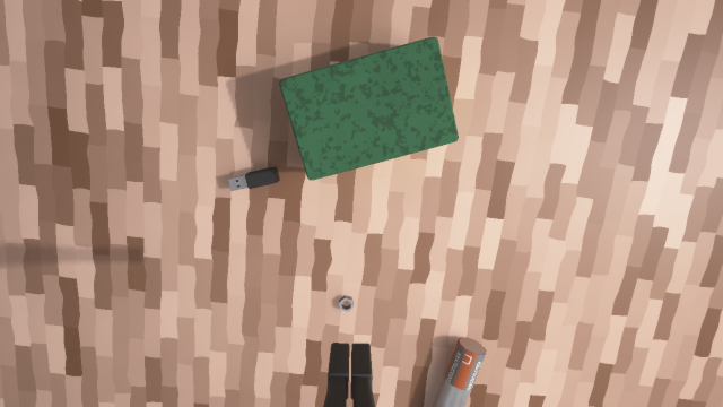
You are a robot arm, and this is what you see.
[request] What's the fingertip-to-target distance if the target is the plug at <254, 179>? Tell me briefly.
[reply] It's 13.9 centimeters.
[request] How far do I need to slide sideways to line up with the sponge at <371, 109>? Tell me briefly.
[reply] Best guess: 1.1 centimeters right.
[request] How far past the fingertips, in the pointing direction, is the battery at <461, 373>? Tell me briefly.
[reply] I'd say 11.1 centimeters.
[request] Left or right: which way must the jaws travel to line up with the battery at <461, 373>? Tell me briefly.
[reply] Right!
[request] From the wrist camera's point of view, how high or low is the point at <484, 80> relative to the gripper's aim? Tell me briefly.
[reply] Should be 11.8 centimeters up.
